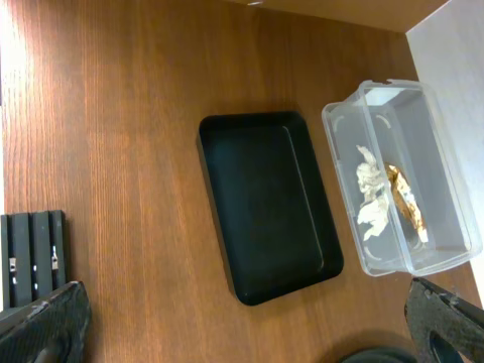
forward reach from fingertips to the black tray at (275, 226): 35.9 centimeters
L/R of the black tray w.r.t. gripper: Right
